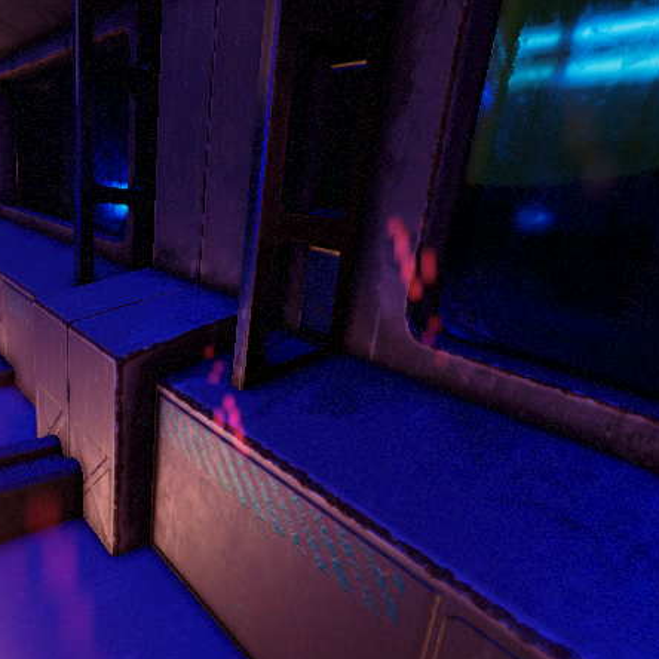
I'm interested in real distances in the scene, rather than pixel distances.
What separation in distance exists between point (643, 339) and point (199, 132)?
5.75 ft

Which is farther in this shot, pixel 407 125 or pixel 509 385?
pixel 407 125

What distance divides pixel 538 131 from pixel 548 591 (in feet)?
3.84

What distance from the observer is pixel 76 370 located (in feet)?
5.60

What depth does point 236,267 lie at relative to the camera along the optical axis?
1.90 meters

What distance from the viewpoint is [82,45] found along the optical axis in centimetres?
213

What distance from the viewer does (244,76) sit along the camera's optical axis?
1776 mm

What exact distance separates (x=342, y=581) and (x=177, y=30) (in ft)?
7.19

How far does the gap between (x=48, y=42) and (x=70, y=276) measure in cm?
193

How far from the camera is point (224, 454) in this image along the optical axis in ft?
4.33

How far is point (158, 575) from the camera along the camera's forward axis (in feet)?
5.17

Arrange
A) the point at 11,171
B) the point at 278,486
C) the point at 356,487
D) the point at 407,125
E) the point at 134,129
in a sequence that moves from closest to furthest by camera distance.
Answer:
the point at 356,487, the point at 278,486, the point at 407,125, the point at 134,129, the point at 11,171

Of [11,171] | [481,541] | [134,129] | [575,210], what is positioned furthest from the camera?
[11,171]

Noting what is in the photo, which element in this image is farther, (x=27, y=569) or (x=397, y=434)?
(x=27, y=569)

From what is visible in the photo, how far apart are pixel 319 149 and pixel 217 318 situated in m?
0.70

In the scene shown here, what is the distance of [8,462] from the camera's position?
178 centimetres

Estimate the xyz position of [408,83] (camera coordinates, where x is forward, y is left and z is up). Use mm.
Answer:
(1453, -228, 718)

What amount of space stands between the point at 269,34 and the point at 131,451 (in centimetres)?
132

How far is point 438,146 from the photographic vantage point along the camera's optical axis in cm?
141

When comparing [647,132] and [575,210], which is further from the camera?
[575,210]

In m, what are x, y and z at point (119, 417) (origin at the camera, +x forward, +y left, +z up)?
(1.50, 0.69, -0.29)

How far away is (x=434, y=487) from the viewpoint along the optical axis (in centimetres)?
107

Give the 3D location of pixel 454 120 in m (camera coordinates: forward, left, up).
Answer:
(1.42, -0.36, 0.60)
